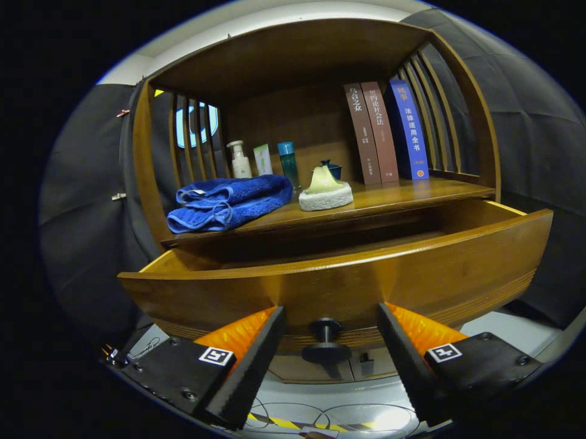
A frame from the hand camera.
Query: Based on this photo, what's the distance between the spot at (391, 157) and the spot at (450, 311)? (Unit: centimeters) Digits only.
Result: 34.4
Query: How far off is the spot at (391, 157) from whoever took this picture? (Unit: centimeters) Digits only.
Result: 35.2
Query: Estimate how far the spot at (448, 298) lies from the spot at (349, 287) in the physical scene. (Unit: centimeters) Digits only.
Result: 9.0
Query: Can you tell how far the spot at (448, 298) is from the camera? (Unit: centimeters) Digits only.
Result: 11.5
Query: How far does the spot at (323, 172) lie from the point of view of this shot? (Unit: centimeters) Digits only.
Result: 26.8
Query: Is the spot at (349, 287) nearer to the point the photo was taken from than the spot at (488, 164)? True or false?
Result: true
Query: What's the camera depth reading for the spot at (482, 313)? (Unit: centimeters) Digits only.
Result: 10.2
